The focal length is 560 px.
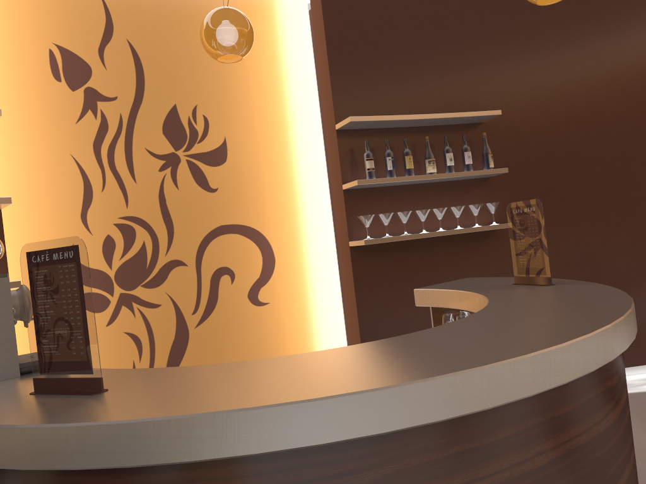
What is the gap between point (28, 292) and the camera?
1.55 metres

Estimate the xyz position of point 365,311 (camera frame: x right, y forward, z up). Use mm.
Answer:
(315, 4144, -516)

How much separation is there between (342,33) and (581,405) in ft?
11.1

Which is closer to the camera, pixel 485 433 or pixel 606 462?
pixel 485 433

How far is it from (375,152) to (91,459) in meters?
3.37

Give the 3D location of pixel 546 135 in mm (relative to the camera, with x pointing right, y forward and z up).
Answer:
(1843, 4611, 881)

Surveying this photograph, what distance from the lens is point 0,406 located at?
1427mm

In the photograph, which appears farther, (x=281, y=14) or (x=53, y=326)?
(x=281, y=14)

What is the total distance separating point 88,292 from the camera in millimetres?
1459

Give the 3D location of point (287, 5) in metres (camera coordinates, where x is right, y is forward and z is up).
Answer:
(-0.31, 4.85, 2.05)

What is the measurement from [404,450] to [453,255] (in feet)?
10.8

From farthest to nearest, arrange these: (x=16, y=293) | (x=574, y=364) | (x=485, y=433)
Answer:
(x=16, y=293)
(x=574, y=364)
(x=485, y=433)

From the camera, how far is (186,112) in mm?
4343

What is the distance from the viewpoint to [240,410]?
1154 mm

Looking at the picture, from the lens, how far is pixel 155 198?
4.18m

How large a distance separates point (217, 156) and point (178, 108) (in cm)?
47

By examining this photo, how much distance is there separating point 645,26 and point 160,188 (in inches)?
165

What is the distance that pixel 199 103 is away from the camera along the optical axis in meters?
4.40

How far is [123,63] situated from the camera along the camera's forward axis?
4128mm

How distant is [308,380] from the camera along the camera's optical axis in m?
1.33

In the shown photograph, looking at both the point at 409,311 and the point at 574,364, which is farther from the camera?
the point at 409,311

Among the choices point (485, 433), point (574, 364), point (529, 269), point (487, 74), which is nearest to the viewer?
point (485, 433)

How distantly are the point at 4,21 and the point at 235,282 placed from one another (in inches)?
94.9
